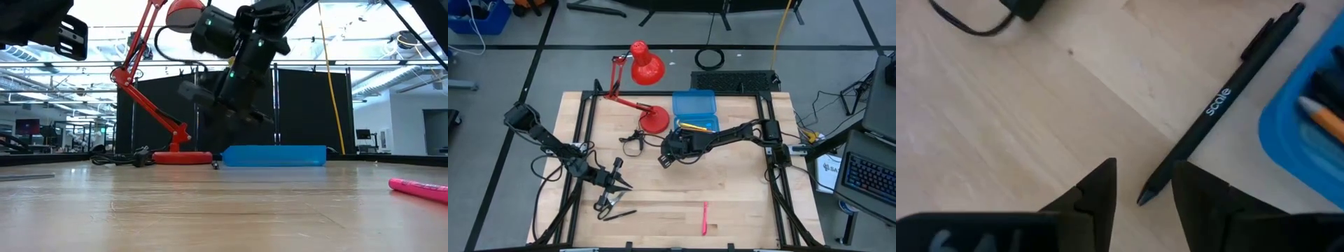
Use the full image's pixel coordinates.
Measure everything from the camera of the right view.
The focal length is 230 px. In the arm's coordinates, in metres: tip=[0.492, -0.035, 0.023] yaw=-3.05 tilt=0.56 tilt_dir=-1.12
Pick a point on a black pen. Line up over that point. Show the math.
Black pen: pixel (1225, 105)
Going straight down, the gripper lands at: (1148, 164)
Gap right in the picture ≈ 0.044 m
Gap up in the picture ≈ 0.033 m
Picture right, in the arm's axes = (cos(yaw), sin(yaw)) = (cos(-3.05), sin(-3.05)) = (-0.996, -0.091)
Picture up, in the arm's axes = (-sin(yaw), cos(yaw)) = (0.091, -0.996)
Move = gap right × picture right + gap up × picture up = 0.044 × (-0.996, -0.091) + 0.033 × (0.091, -0.996) = (-0.041, -0.037) m
Goal = tip + move = (0.492, -0.035) + (-0.041, -0.037) = (0.451, -0.072) m
Length of the move = √((-0.041)² + (-0.037)²) = 0.055 m
Already lined up (within 0.02 m)? 0.055 ≥ 0.02, so no
